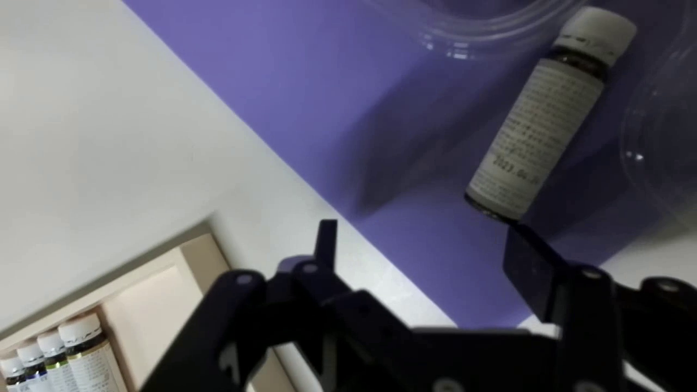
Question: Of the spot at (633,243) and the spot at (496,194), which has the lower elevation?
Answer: spot at (633,243)

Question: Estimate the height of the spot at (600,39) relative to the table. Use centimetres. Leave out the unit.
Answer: 1.7

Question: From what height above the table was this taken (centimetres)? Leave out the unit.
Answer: 18.4

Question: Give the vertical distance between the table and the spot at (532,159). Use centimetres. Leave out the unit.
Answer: 2.1

